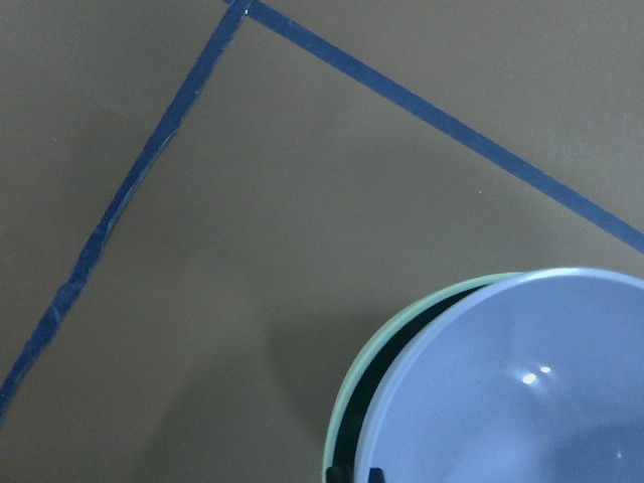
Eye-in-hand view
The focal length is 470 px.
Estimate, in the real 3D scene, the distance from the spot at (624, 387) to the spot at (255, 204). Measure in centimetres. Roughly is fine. 19
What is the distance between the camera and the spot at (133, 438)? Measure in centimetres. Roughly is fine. 23
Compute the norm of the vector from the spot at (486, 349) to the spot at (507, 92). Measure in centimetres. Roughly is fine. 14
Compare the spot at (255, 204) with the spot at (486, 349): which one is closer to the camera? spot at (486, 349)
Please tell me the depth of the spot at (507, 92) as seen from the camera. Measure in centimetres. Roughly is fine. 25
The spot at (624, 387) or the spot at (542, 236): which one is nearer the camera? spot at (624, 387)
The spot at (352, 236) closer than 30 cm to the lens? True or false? true
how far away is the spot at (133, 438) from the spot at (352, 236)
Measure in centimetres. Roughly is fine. 15
